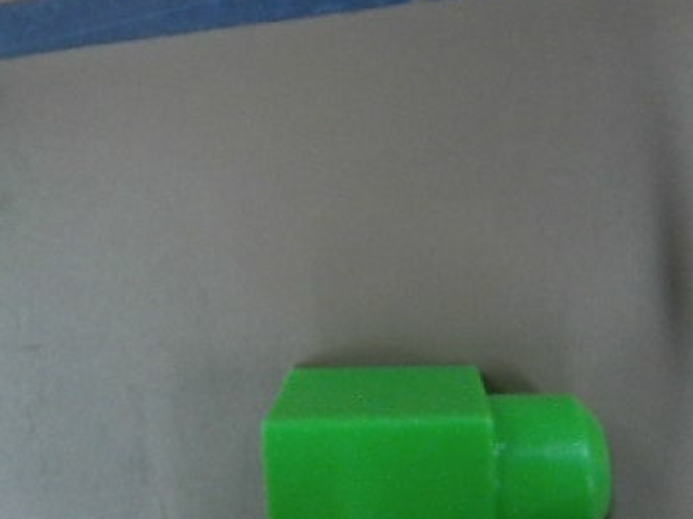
The point at 541,410 lies at roughly 14 cm from the camera.
The estimated depth of the point at 669,278 from the camera is 15 cm.
Of the point at 512,120 and the point at 299,430, the one farther from the camera is the point at 512,120.
The distance from the camera to the point at 373,292 comes out to 16 cm.
The distance from the camera to the point at 592,40 comes out to 15 cm.
